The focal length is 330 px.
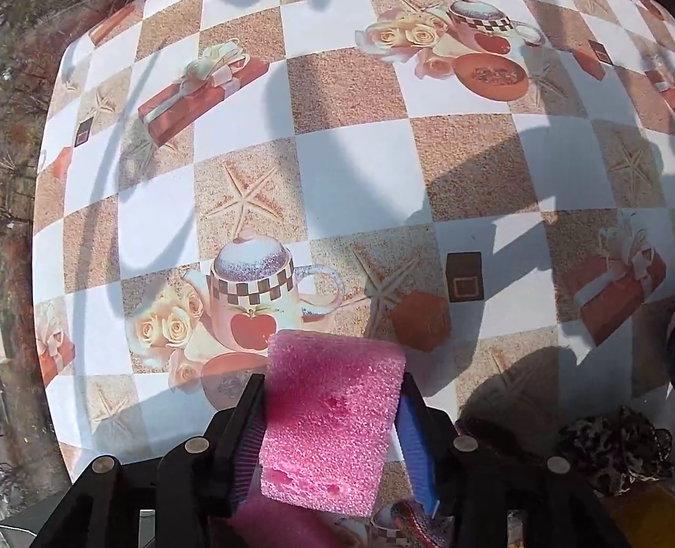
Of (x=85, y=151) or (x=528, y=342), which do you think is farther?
(x=85, y=151)

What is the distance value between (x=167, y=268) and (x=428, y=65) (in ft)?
0.671

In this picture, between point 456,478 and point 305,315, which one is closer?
point 456,478

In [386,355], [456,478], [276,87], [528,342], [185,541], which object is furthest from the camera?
[276,87]

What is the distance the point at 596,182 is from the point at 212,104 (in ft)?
0.825

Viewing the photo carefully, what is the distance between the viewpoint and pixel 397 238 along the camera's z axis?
166 millimetres

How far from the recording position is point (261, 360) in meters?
0.169

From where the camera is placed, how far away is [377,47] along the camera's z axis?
17.4 cm

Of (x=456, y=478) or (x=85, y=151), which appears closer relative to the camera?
(x=456, y=478)

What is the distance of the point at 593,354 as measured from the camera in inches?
5.79

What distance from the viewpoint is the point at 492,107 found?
6.45 inches

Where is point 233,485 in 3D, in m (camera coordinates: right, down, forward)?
(-0.025, 0.051, 0.064)

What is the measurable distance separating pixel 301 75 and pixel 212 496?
0.702 feet

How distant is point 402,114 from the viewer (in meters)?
0.170

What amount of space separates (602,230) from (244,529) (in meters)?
0.282

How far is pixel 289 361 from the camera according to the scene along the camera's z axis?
0.106m

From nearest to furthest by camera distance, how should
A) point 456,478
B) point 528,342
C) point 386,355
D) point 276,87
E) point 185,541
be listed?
point 185,541
point 456,478
point 386,355
point 528,342
point 276,87

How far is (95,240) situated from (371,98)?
0.209 meters

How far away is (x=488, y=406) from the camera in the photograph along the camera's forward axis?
15.3 centimetres

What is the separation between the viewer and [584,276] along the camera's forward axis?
0.496ft

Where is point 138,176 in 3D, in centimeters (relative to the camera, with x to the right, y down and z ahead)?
(-13.5, -7.0, 18.7)

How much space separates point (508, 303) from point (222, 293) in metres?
0.156

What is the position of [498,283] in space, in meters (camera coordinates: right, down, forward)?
(0.085, 0.004, 0.158)
